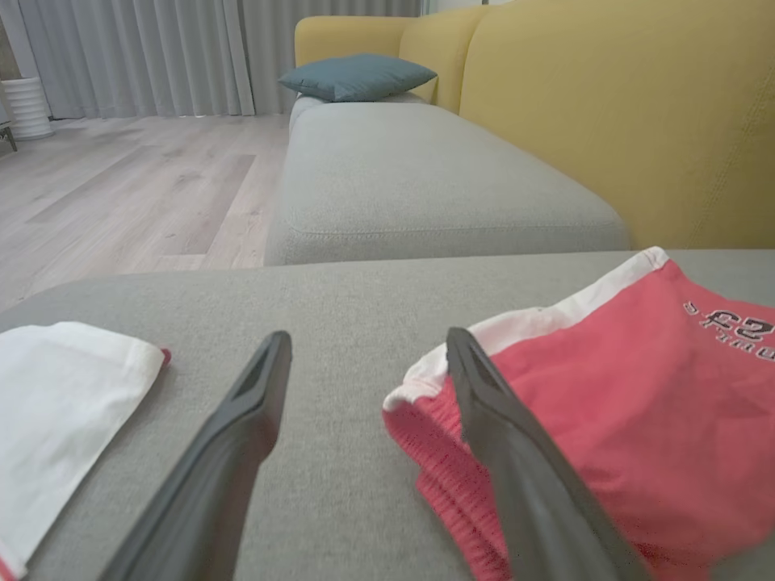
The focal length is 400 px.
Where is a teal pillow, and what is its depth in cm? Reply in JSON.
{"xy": [361, 77], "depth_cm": 147.4}
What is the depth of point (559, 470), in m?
0.064
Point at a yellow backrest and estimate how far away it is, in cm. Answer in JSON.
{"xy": [698, 103], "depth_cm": 51.9}
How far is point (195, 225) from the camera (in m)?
1.396
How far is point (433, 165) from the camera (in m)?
0.688
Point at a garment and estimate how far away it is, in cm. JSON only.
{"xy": [698, 394], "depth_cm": 16.9}
